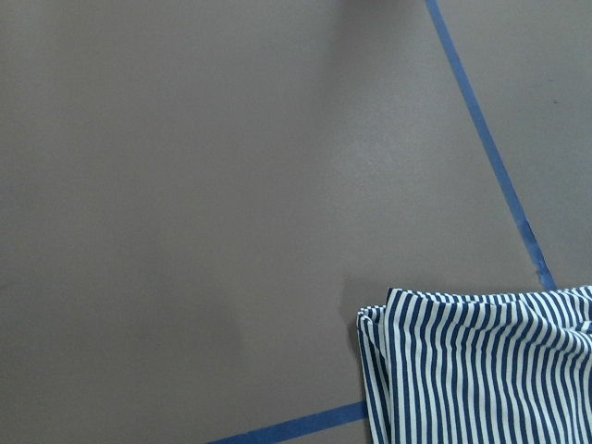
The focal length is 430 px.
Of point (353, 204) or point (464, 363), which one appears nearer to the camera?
point (464, 363)

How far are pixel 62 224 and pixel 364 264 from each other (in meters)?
0.200

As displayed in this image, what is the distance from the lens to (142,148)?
301 millimetres

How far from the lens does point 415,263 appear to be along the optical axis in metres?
0.294

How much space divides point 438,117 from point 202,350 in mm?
242

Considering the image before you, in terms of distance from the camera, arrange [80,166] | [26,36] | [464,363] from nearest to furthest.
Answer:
[464,363]
[80,166]
[26,36]

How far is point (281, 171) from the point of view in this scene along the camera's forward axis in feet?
1.002

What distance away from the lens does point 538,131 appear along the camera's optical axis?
0.339 m

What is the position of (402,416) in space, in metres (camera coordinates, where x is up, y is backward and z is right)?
(-0.114, -0.255, 0.063)

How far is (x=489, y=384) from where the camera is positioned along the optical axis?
261 millimetres

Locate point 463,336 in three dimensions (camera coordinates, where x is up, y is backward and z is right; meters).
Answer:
(-0.070, -0.268, 0.104)

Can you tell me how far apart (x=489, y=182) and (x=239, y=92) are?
7.82 inches

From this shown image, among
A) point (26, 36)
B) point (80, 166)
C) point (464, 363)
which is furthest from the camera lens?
point (26, 36)

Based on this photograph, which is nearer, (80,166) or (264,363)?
(264,363)

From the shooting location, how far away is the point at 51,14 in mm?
329

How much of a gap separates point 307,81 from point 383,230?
13.0cm

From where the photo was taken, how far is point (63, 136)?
29.8 cm

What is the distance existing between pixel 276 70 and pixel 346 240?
0.473 feet

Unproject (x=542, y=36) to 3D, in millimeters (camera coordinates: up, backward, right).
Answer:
(163, -371, 213)

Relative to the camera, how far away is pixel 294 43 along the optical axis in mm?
343

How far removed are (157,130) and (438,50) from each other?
0.769 ft

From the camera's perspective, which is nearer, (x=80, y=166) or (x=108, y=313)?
(x=108, y=313)

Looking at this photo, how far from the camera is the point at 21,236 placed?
0.897ft
